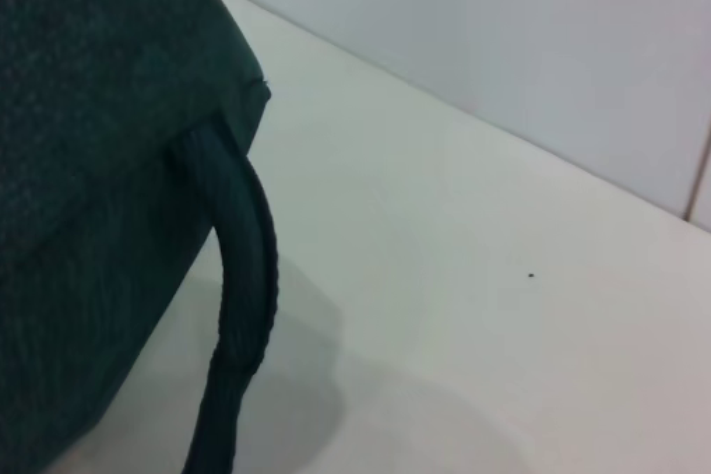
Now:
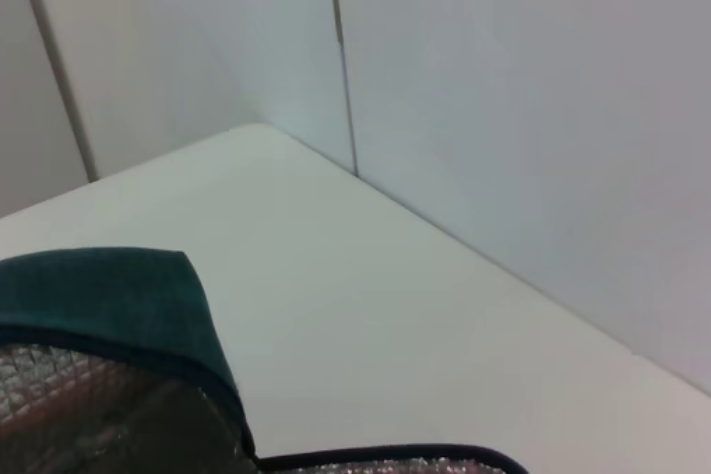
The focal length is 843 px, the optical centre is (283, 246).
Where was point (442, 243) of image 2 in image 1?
[277, 24]
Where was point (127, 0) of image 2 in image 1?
out of view
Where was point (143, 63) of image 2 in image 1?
out of view
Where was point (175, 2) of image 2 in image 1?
out of view
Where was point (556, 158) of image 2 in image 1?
out of view
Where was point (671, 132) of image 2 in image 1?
out of view
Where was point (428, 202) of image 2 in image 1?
out of view
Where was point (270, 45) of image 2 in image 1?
out of view
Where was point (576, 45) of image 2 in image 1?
out of view
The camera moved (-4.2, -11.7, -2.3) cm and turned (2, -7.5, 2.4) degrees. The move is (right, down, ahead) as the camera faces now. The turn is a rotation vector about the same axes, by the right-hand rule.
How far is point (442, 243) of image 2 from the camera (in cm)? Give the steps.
In image 1: (277, 24)
Lens distortion: small
Corrected for the turn = (277, 24) rotated by (-2, 7.5, -2.4) degrees = (379, 52)
Disparity in y = 52 - 243 = -191 px
Pixels from centre = 52 - 246 = -194 px
Depth = (focal length × move down - pixels from centre × move ahead) / disparity = (843 × (-11.7) - (-194) × (-2.3)) / (-191) = (-9863.1 - 446.2) / (-191) = -10309.3 / (-191) = 54.0 cm
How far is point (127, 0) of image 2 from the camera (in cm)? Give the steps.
In image 1: out of view, so can't triangulate
Depth by eye ≈ 87.4 cm
